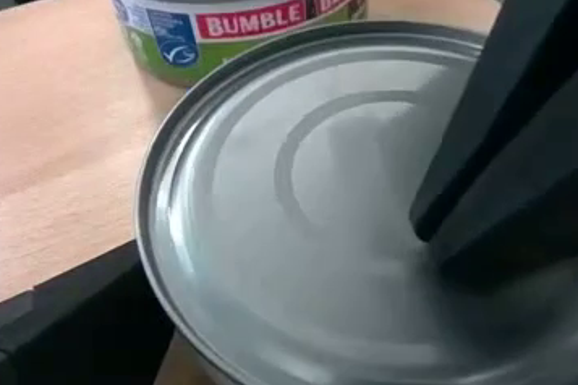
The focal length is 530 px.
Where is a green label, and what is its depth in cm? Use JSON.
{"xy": [180, 44], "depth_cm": 15.2}
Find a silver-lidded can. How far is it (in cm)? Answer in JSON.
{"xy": [355, 230], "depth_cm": 8.8}
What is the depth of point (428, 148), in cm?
9.8
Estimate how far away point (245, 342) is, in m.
0.08
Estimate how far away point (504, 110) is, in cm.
6.9
